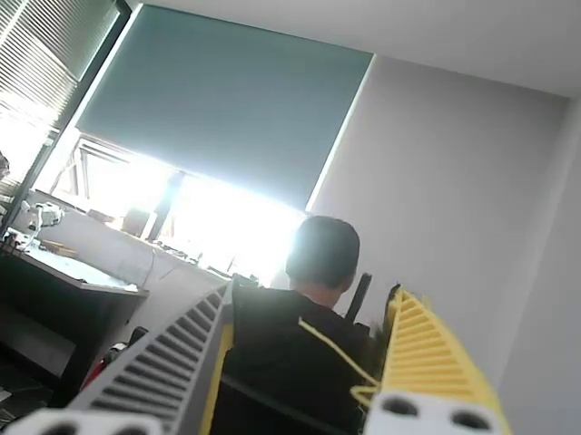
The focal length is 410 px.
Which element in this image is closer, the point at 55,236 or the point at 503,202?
the point at 503,202

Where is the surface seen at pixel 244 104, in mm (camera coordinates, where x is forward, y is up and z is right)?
(1972, 516, -172)

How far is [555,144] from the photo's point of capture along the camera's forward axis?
1.62 metres

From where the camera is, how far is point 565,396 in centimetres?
123.2

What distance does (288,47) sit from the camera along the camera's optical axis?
6.553 ft

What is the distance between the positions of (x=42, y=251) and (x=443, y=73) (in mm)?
1996

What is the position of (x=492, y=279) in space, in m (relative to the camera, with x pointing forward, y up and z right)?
(1.546, -0.250, 0.790)

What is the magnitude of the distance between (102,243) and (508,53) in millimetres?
2009

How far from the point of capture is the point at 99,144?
7.292 feet

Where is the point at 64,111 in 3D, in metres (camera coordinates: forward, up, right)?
(2.035, 0.494, -1.058)

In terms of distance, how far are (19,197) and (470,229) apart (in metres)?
2.01

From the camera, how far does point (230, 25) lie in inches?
82.78

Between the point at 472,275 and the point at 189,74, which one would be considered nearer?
the point at 472,275

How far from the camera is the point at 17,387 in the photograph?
185.2 centimetres

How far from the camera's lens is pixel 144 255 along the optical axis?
2.07 m

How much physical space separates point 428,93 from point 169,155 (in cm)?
121.6

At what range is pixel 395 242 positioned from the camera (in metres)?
1.67

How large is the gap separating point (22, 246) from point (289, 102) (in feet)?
4.51

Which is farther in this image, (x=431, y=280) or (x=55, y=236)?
(x=55, y=236)

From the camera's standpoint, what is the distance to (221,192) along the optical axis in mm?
2050

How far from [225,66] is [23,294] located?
4.931 feet
